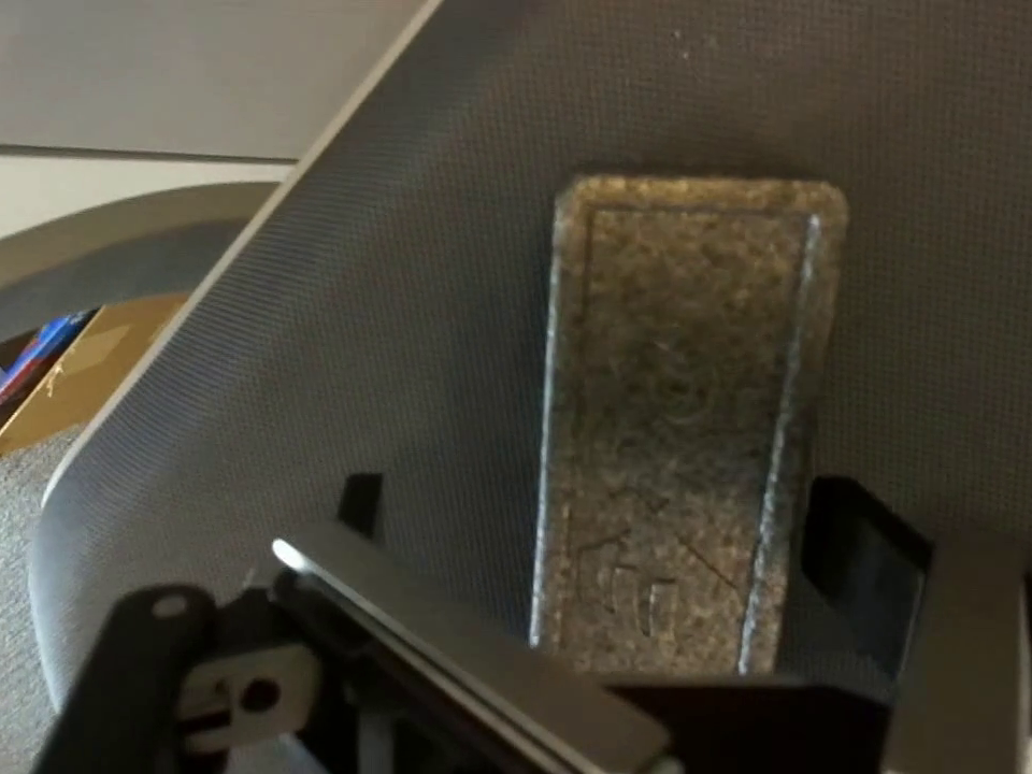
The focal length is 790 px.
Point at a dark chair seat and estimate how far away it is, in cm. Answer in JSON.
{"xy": [360, 355], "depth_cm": 18.7}
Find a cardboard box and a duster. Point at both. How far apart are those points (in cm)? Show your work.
Cardboard box: pixel (68, 391), depth ≈ 85.1 cm
Duster: pixel (672, 409), depth ≈ 15.6 cm
Offset in the image plane ≈ 45.6 cm
Depth offset = 85.1 - 15.6 = 69.5 cm
Total distance = √(offset in the image plane² + depth offset²) = √(45.6² + 69.5²) = 83.1 cm
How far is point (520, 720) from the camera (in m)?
0.077
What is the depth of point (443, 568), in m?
0.196
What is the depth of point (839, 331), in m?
0.163
